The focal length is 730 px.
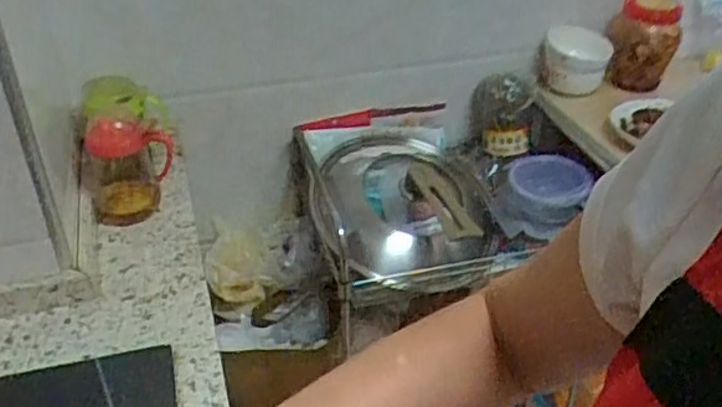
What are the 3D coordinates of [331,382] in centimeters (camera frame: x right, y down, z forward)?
(-1.7, 10.2, 41.1)

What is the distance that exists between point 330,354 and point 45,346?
45.0 cm

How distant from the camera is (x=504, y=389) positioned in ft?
1.447

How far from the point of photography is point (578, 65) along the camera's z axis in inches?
50.42

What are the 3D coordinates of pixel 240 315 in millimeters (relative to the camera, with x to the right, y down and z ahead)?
(-209, 194, 1254)

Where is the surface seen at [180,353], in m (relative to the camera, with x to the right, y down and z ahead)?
(-0.205, 0.170, 0.825)

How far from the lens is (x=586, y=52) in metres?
1.277

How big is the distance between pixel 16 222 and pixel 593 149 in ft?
3.077

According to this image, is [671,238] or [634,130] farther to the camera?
[634,130]

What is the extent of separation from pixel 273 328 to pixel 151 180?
1.109ft

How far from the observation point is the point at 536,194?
115.8cm

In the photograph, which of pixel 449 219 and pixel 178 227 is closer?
pixel 178 227

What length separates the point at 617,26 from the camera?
1291 mm

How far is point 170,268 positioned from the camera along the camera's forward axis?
3.080 ft

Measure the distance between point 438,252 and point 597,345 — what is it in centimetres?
73.8

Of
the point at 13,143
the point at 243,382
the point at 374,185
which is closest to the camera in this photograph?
the point at 13,143

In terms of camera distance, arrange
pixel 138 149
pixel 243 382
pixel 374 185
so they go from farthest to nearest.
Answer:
pixel 374 185
pixel 243 382
pixel 138 149

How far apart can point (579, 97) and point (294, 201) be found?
539 millimetres

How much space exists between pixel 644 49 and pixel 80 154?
0.953 metres

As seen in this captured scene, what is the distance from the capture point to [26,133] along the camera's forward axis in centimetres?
77.9

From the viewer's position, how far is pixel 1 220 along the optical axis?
0.824m

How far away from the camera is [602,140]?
1295 millimetres

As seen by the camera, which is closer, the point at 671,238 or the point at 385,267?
the point at 671,238
